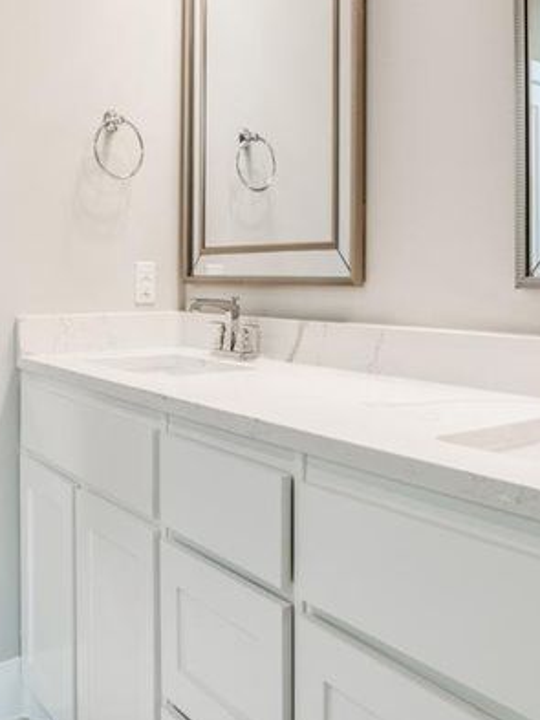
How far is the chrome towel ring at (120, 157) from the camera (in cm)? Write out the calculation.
Endpoints: (118, 111), (118, 181)
Physical span ≈ 17.8 cm
Span in the image = 181 - 111 = 70 px
Focal length ≈ 790 px
Distance from the camera = focal length * physical span / span in the image = 790 * 17.8 / 70 = 200.9 cm
